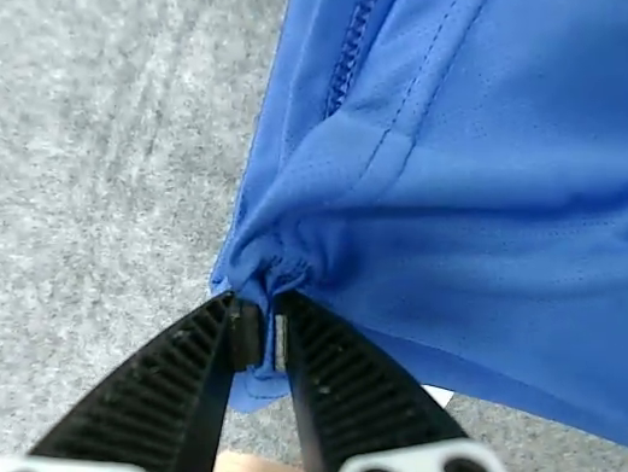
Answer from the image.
**Question:** Distance from camera: which is greater, the spot at pixel [481, 184] or the spot at pixel [60, 433]?
**Answer:** spot at pixel [481, 184]

**Question:** What's the z-distance of the blue shirt @ [491, 168] from the camera? Use cm. Number only.
**Answer:** 13.3

**Question:** Give the 3D distance separating the spot at pixel [193, 227] and the blue shirt @ [491, 168]. Use cm. Number only.
**Answer:** 8.2

**Question:** Depth difference? the spot at pixel [193, 227] vs. the spot at pixel [130, 40]. Use cm. Number only.
**Answer:** 2.3

**Question:** From the camera, how far is the spot at pixel [124, 144]? Use cm. Number only.
**Answer:** 14.5

